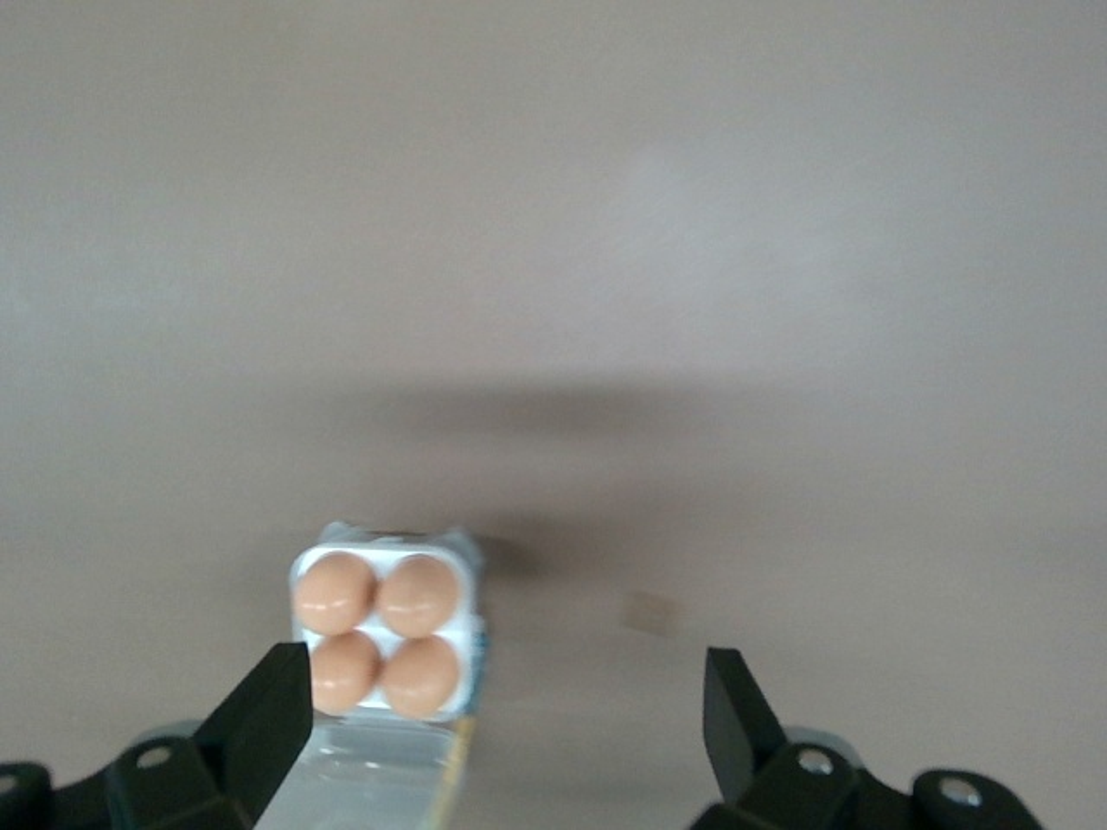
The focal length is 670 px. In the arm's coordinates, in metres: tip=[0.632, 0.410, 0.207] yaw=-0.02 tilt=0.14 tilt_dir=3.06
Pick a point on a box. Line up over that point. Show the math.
Box: at (383, 632)
Spot straight below the gripper: (587, 481)
Offset right in the picture ≈ -0.112 m
Offset up in the picture ≈ -0.081 m
Picture right, in the arm's axes = (cos(yaw), sin(yaw)) = (cos(-0.02), sin(-0.02)) = (1.000, -0.020)
Picture up, in the arm's axes = (-sin(yaw), cos(yaw)) = (0.020, 1.000)
Move = offset right × picture right + offset up × picture up = -0.112 × (1.000, -0.020) + (-0.081) × (0.020, 1.000) = (-0.114, -0.079) m
Target = tip + move = (0.632, 0.410) + (-0.114, -0.079) = (0.518, 0.331) m
Distance to move = √((-0.114)² + (-0.079)²) = 0.139 m
Already lined up (within 0.02 m)? 0.139 ≥ 0.02, so no
